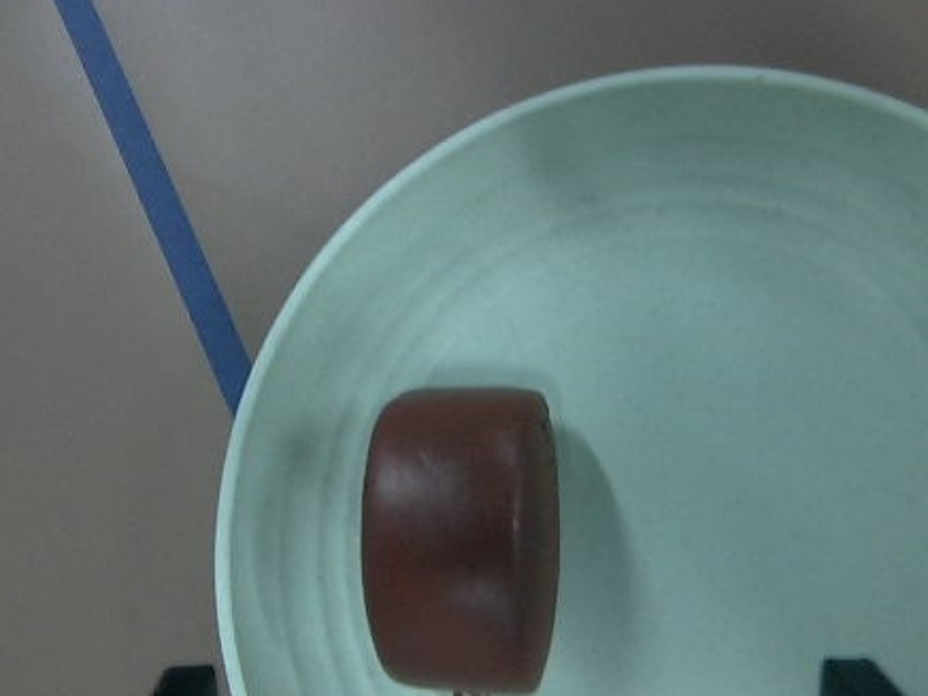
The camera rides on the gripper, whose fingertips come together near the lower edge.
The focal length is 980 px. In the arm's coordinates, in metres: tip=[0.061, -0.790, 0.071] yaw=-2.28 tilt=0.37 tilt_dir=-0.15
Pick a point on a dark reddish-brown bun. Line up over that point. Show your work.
Dark reddish-brown bun: at (462, 539)
Spot straight below the gripper: (533, 663)
Gap right in the image ≈ -0.011 m
Gap up in the image ≈ 0.024 m
Image right, in the arm's axes = (cos(yaw), sin(yaw)) = (cos(-2.28), sin(-2.28)) = (-0.651, -0.759)
Image up, in the arm's axes = (-sin(yaw), cos(yaw)) = (0.759, -0.651)
Move = gap right × image right + gap up × image up = -0.011 × (-0.651, -0.759) + 0.024 × (0.759, -0.651) = (0.025, -0.007) m
New position = tip + move = (0.061, -0.790) + (0.025, -0.007) = (0.086, -0.797) m
Length of the move = √(0.025² + (-0.007)²) = 0.026 m
Lined up to begin with (within 0.02 m)? 0.026 ≥ 0.02, so no
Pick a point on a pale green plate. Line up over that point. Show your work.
Pale green plate: at (771, 371)
Spot straight below the gripper: (533, 663)
Gap right in the image ≈ 0.052 m
Gap up in the image ≈ 0.059 m
Image right, in the arm's axes = (cos(yaw), sin(yaw)) = (cos(-2.28), sin(-2.28)) = (-0.651, -0.759)
Image up, in the arm's axes = (-sin(yaw), cos(yaw)) = (0.759, -0.651)
Move = gap right × image right + gap up × image up = 0.052 × (-0.651, -0.759) + 0.059 × (0.759, -0.651) = (0.011, -0.078) m
New position = tip + move = (0.061, -0.790) + (0.011, -0.078) = (0.072, -0.868) m
Length of the move = √(0.011² + (-0.078)²) = 0.079 m
Lined up to begin with (within 0.02 m)? 0.079 ≥ 0.02, so no
